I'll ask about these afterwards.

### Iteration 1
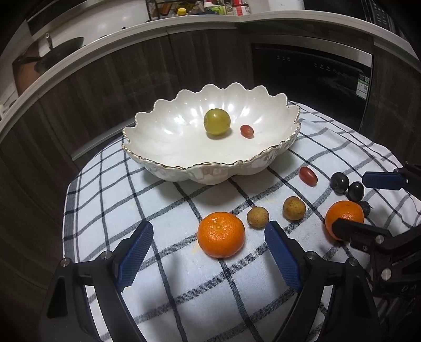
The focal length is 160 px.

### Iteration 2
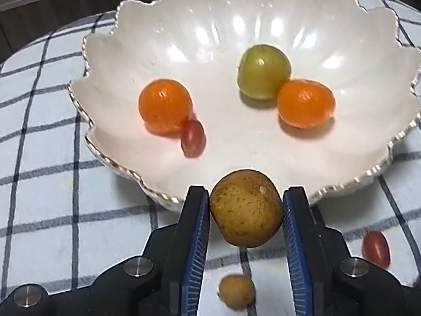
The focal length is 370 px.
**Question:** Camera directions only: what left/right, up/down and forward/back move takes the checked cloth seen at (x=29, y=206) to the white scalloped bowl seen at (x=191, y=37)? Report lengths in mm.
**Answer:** right: 119 millimetres, up: 152 millimetres, forward: 117 millimetres

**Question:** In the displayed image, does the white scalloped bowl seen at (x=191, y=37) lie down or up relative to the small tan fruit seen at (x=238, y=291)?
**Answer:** up

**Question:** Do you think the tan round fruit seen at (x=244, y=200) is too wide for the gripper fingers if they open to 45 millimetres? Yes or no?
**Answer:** no

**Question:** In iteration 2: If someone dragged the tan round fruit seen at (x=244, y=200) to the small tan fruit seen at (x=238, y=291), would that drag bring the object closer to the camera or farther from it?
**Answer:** farther

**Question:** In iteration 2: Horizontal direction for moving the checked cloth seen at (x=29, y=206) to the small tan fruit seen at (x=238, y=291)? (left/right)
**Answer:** right

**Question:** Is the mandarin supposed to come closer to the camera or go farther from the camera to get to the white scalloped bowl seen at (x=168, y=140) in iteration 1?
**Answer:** farther

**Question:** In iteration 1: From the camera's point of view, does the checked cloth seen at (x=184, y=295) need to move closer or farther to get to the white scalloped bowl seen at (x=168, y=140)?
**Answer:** farther

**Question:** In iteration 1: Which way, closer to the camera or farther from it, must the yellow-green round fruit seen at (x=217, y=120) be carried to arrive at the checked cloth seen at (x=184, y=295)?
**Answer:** closer

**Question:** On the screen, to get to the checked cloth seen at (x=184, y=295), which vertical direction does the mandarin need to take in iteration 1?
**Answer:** down

